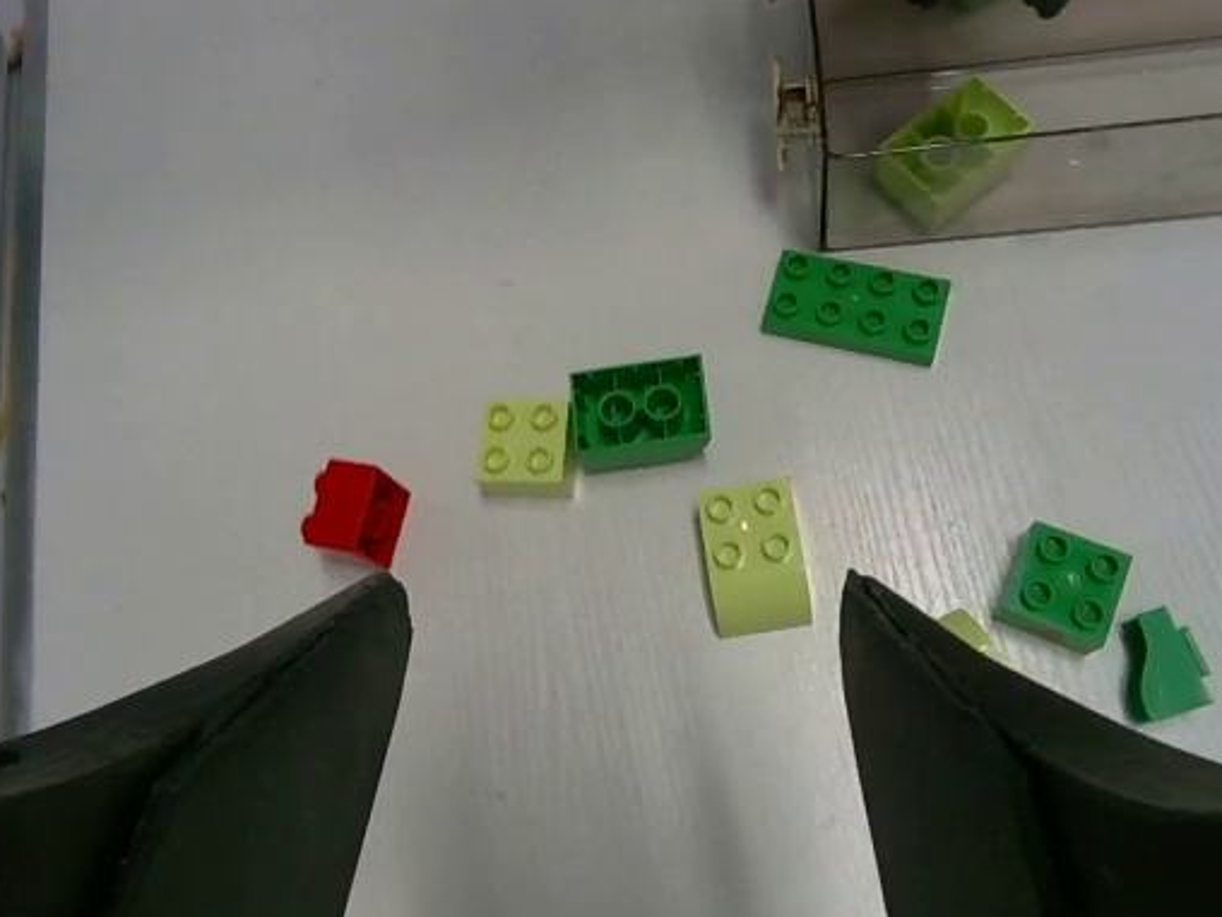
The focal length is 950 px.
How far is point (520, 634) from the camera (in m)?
0.33
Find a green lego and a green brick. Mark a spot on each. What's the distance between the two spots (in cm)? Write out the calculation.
Green lego: pixel (845, 304), depth: about 34.5 cm
Green brick: pixel (638, 412), depth: about 33.4 cm
Difference across the image: about 8.6 cm
Depth difference = 34.5 - 33.4 = 1.1 cm
Total distance = sqrt(difference across the image^2 + depth difference^2) = sqrt(8.6^2 + 1.1^2) = 8.7 cm
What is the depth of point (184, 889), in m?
0.08
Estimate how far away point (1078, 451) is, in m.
0.33
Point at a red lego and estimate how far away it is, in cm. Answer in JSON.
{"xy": [354, 521], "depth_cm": 32.2}
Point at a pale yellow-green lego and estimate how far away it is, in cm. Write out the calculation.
Position in the image: (749, 533)
Edge pixels: (741, 487), (767, 632)
Span in the image = sqrt((767 - 741)^2 + (632 - 487)^2) = 147 px
True span: about 4.9 cm
Distance = focal length * true span / span in the image = 950 * 4.9 / 147 = 31.7 cm
